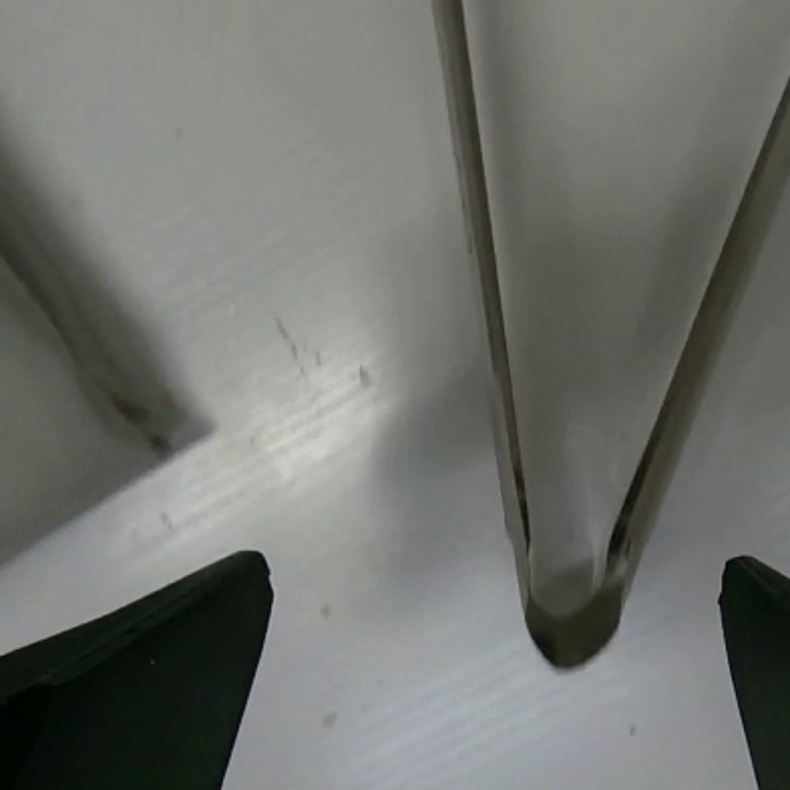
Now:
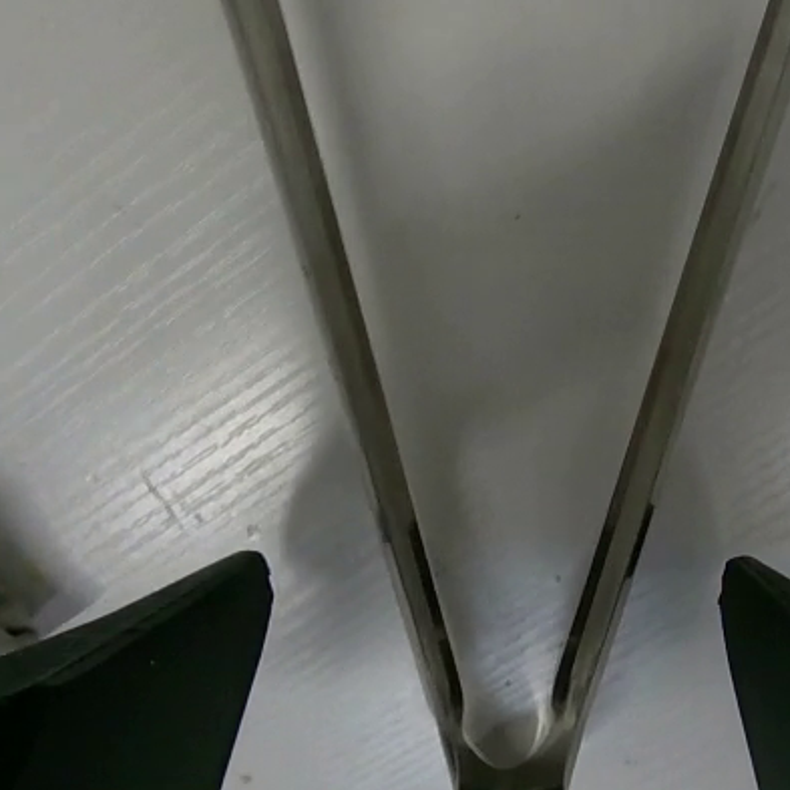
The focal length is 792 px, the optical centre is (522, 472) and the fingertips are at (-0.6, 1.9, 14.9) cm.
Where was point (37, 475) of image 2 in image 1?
[185, 311]
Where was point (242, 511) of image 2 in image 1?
[357, 355]
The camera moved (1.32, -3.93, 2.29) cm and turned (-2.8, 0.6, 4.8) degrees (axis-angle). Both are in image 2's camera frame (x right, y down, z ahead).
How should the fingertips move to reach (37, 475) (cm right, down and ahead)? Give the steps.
Match in image 1: (185, 311)
Lens distortion: small
With the camera's turn undone = (185, 311) rotated by (2.8, -0.6, -4.8) degrees = (157, 299)
Shift in y = 299 - 475 = -176 px
Pixels from centre = 299 - 472 = -173 px
Depth = (focal length × move down - pixels from centre × move ahead) / shift = (792 × (-3.93) - (-173) × 2.29) / (-176) = (-3112.56 - (-396.17)) / (-176) = -2716.39 / (-176) = 15.4 cm
Right of the camera ≈ -9.6 cm
Down from the camera ≈ 0.1 cm
Offset = (right, down, depth) - fingertips = (-9.6, 0.1, 15.4) - (-0.6, 1.9, 14.9) = (-9.0, -1.8, 0.5) cm
Is that point where the fingertips would close? no
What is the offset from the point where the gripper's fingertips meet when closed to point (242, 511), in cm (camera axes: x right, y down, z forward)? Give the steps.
Match in image 1: (357, 355)
Lens distortion: small
With the camera's turn undone = (357, 355) rotated by (2.8, -0.6, -4.8) degrees = (336, 330)
Shift in y = 330 - 511 = -181 px
Pixels from centre = 330 - 472 = -142 px
Depth = (focal length × move down - pixels from centre × move ahead) / shift = (792 × (-3.93) - (-142) × 2.29) / (-181) = (-3112.56 - (-325.18)) / (-181) = -2787.38 / (-181) = 15.4 cm
Right of the camera = (x - centre x) × depth / focal length = (242 - 522) × 15.4 / 792 = -5.4 cm
Down from the camera = (y - centre y) × depth / focal length = (511 - 472) × 15.4 / 792 = 0.8 cm
Offset = (right, down, depth) - fingertips = (-5.4, 0.8, 15.4) - (-0.6, 1.9, 14.9) = (-4.8, -1.1, 0.5) cm
Is that point where the fingertips would close? maybe
